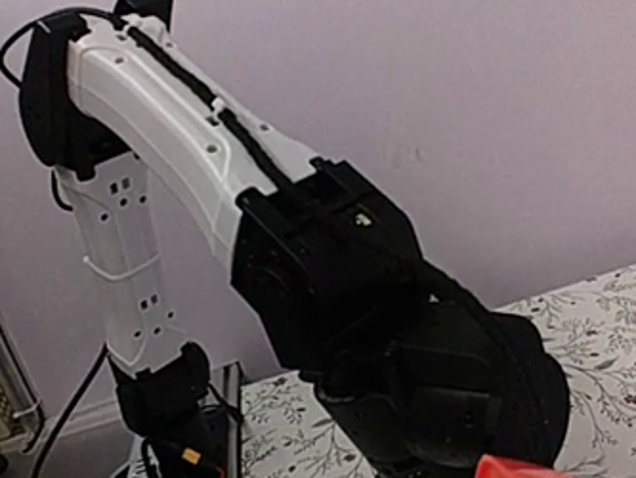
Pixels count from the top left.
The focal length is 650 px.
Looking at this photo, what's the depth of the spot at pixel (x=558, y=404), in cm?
26.8 centimetres
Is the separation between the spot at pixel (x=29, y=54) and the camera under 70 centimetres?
yes
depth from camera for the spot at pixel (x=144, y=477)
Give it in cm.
63.8 centimetres
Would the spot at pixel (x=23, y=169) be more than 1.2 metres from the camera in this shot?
no
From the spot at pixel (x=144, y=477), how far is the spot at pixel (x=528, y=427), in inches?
19.8 inches
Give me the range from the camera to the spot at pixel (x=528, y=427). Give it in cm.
25.2 centimetres
